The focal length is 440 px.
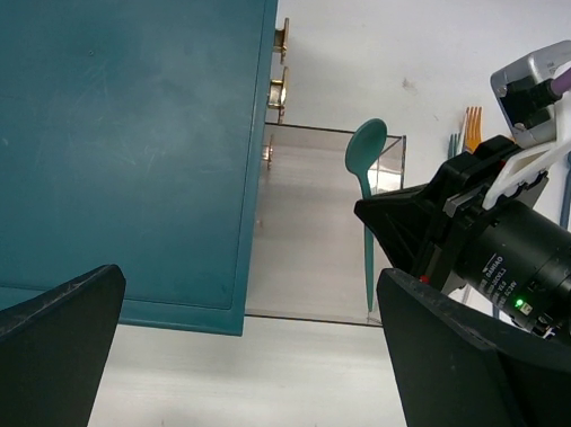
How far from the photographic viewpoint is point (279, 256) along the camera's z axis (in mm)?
493

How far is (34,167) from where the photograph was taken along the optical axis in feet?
0.851

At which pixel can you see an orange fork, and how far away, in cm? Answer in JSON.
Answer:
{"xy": [471, 130], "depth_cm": 52.8}

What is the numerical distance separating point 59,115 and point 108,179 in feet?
0.168

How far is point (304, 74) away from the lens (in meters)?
0.524

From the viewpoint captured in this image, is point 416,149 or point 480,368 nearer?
point 480,368

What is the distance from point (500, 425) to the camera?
0.241 ft

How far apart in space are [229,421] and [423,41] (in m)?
0.495

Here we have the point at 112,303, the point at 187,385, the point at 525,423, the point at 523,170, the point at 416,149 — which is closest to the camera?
the point at 525,423

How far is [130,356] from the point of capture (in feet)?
1.524

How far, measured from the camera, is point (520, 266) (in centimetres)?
23.4

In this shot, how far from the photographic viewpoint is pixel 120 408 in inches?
17.97

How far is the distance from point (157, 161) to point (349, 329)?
311mm

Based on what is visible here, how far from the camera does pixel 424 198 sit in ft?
0.901

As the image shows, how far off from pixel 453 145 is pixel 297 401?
34.1cm

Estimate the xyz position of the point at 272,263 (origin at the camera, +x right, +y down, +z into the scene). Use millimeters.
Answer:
(-15, 55, 491)

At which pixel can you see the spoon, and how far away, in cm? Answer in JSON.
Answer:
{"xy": [363, 168], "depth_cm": 33.7}

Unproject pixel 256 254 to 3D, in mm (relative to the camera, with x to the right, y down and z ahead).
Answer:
(-32, 45, 491)

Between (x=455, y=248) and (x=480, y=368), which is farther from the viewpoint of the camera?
(x=455, y=248)
